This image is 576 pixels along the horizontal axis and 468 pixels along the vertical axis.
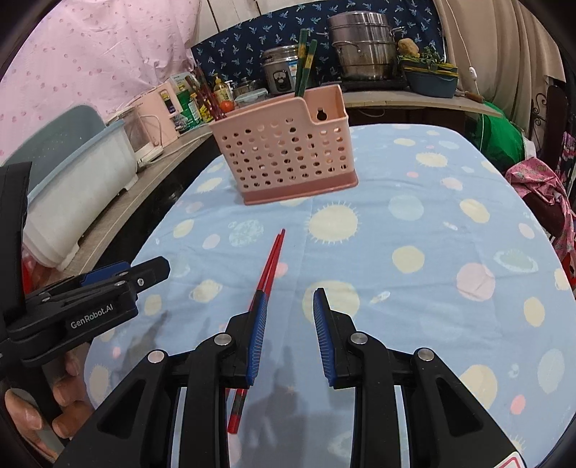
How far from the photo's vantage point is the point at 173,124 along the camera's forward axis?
2.312ft

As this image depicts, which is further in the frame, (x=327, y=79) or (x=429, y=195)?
(x=327, y=79)

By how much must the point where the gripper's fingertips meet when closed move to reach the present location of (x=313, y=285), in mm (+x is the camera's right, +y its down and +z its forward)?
(23, 7, 92)

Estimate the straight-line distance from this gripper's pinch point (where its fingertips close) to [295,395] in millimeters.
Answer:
90

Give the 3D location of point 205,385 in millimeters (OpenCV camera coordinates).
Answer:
(-26, 44, 54)

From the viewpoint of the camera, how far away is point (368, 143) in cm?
41.1

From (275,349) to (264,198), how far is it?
0.234 meters

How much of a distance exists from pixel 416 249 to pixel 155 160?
2.245 ft

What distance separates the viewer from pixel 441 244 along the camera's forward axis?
0.205 m

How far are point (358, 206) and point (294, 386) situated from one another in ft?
0.741

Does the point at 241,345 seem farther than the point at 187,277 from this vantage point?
No

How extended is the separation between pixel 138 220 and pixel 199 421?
845mm

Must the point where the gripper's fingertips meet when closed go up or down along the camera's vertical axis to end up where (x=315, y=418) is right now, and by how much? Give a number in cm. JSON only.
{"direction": "down", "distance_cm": 10.0}

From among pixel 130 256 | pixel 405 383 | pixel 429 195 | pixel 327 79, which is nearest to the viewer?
pixel 405 383

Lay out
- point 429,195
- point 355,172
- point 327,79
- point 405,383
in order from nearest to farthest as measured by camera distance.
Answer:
point 405,383 < point 429,195 < point 355,172 < point 327,79

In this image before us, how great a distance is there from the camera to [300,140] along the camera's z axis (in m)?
0.271

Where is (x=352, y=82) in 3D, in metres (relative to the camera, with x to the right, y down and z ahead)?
(0.257, -0.654, 0.716)

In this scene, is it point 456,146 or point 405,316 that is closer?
point 405,316

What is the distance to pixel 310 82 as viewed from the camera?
83.8cm

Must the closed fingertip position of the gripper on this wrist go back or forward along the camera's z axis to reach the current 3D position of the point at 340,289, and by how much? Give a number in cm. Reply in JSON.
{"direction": "forward", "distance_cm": 8.0}

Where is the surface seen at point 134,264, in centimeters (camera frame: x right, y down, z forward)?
(-28.5, 4.1, 33.9)

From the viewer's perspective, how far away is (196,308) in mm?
237

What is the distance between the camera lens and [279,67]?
2.518 ft

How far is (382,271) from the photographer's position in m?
0.208

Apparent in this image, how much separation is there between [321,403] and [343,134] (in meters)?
0.299

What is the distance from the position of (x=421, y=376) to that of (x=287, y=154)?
288 mm

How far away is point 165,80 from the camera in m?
0.856
